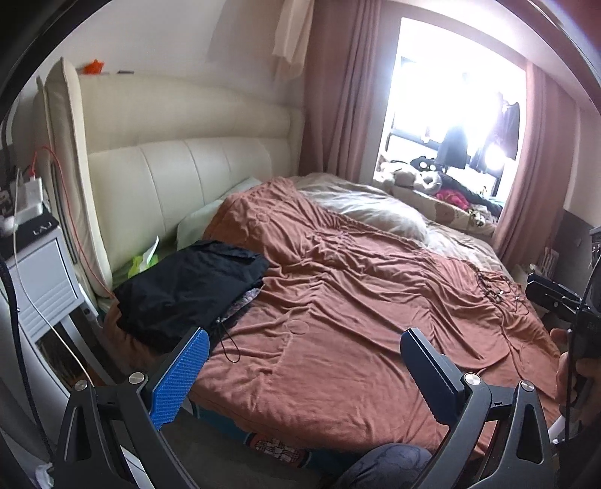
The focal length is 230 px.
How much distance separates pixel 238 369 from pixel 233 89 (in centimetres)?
126.1

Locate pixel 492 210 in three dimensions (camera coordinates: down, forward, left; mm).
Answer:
(-445, 1492, -1694)

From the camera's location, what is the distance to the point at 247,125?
41.92 inches

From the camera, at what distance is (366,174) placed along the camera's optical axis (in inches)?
66.76

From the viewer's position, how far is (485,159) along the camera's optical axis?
154.7 centimetres

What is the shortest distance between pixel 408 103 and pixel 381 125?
0.720 metres

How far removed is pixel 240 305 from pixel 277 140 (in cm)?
134.5

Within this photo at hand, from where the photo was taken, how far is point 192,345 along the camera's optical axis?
0.094m

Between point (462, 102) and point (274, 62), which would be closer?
point (274, 62)

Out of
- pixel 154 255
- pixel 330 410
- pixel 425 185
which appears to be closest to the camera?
pixel 330 410

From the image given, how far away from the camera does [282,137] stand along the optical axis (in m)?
1.508

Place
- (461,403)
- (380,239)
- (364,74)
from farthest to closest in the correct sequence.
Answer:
(364,74)
(380,239)
(461,403)

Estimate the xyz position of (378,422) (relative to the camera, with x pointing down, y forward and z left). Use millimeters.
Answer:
(305, 344, -147)

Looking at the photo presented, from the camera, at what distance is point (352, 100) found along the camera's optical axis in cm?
137.3

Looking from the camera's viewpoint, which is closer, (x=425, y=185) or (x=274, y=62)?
(x=274, y=62)

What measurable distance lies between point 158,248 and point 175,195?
0.198 metres

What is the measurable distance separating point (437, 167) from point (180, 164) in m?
2.244

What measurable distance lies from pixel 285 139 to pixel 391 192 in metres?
0.903

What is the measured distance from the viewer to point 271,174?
1.358m

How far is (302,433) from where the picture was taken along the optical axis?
12.83 inches

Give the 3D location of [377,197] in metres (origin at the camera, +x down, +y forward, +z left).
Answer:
(-0.426, 1.456, -0.518)

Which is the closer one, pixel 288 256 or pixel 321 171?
pixel 288 256

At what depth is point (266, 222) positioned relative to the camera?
775 mm
